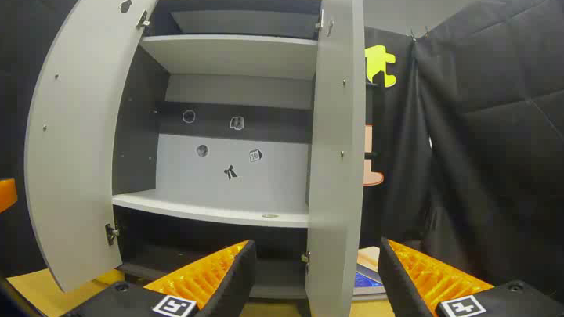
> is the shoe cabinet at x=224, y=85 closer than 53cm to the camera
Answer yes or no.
No
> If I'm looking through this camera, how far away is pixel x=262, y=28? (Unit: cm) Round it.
70
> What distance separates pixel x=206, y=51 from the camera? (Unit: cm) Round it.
59
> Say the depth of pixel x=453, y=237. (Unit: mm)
880
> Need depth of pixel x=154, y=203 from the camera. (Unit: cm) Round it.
52
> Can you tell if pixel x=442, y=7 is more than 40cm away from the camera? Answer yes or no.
Yes
